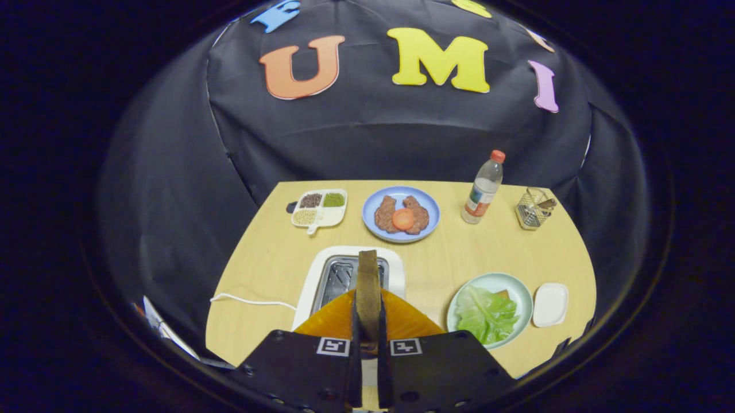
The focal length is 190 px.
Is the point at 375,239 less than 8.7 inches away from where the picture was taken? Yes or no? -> no
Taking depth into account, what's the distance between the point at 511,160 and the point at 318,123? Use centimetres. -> 83.1 centimetres
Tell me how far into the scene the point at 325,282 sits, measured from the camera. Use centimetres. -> 20.0 centimetres
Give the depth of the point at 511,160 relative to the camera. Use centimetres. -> 63.2 centimetres
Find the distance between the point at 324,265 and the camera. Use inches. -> 8.5 inches
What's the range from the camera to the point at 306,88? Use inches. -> 18.6 inches
